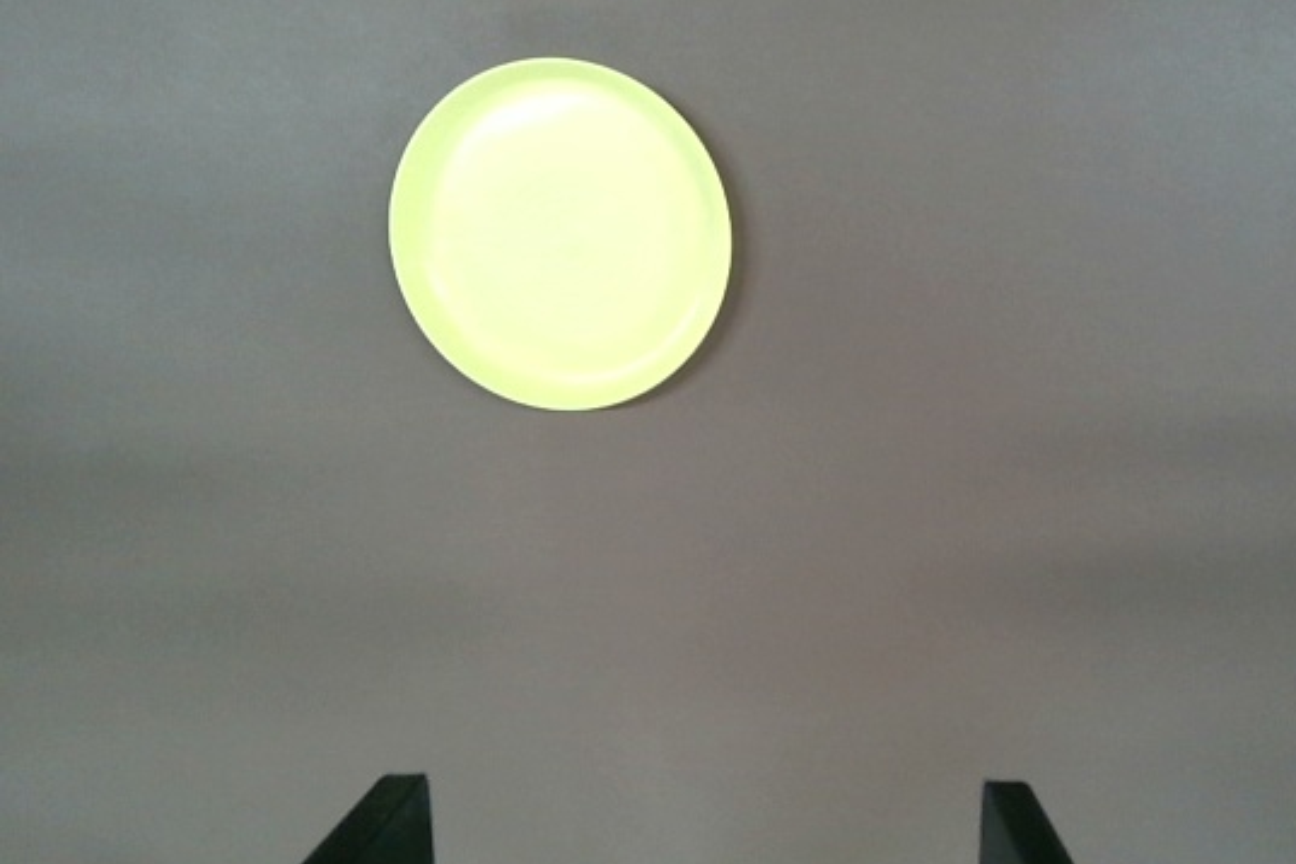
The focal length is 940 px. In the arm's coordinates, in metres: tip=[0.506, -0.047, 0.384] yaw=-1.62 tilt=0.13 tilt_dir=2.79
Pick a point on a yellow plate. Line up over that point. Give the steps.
Yellow plate: pixel (563, 235)
Spot straight below the gripper: (779, 409)
Error right in the picture ≈ -0.118 m
Error up in the picture ≈ 0.098 m
Picture right, in the arm's axes = (cos(yaw), sin(yaw)) = (cos(-1.62), sin(-1.62)) = (-0.049, -0.999)
Picture up, in the arm's axes = (-sin(yaw), cos(yaw)) = (0.999, -0.049)
Move = error right × picture right + error up × picture up = -0.118 × (-0.049, -0.999) + 0.098 × (0.999, -0.049) = (0.104, 0.113) m
Target = tip + move = (0.506, -0.047) + (0.104, 0.113) = (0.610, 0.066) m
Length of the move = √(0.104² + 0.113²) = 0.154 m
Lined up already (within 0.02 m)? 0.154 ≥ 0.02, so no
